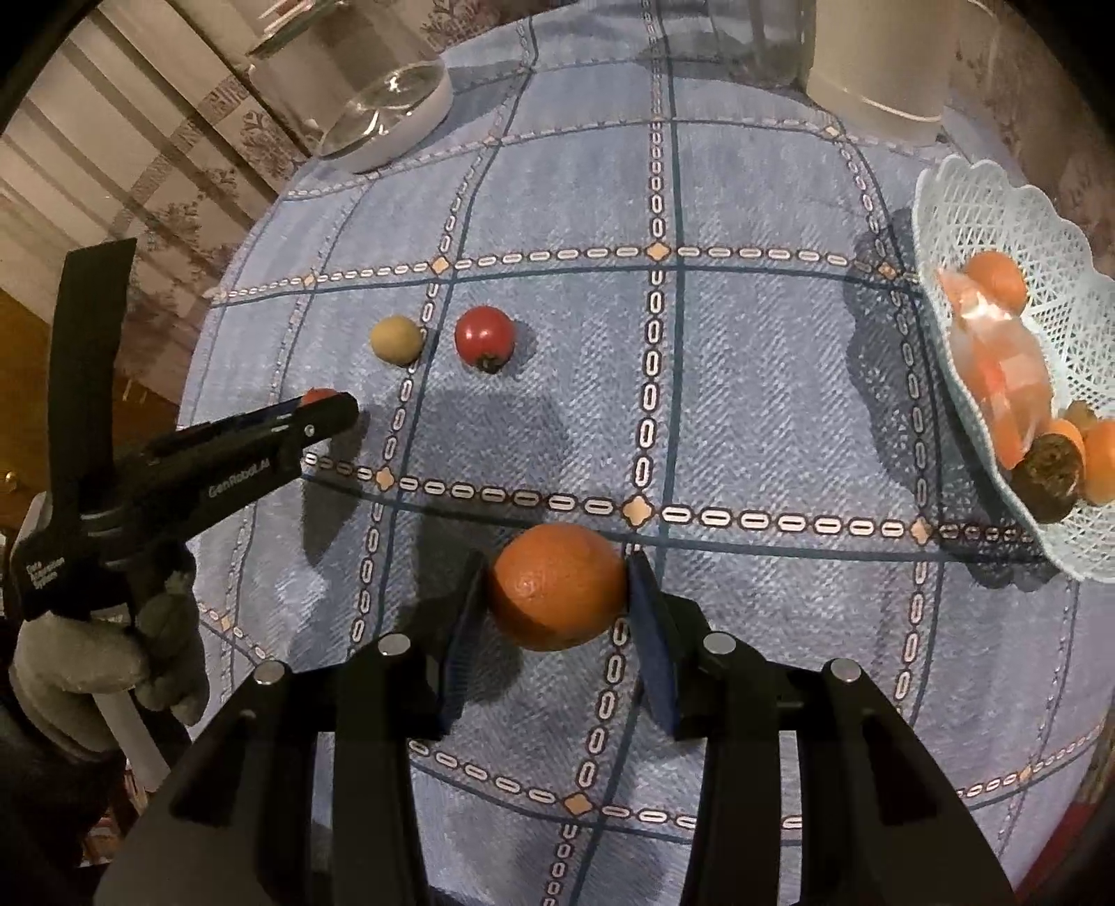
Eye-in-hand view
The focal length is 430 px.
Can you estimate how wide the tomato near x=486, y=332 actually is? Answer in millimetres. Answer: about 30 millimetres
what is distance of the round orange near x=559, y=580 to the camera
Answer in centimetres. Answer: about 11 centimetres
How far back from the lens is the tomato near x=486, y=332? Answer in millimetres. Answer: about 189 millimetres
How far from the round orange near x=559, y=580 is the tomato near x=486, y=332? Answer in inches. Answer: about 5 inches
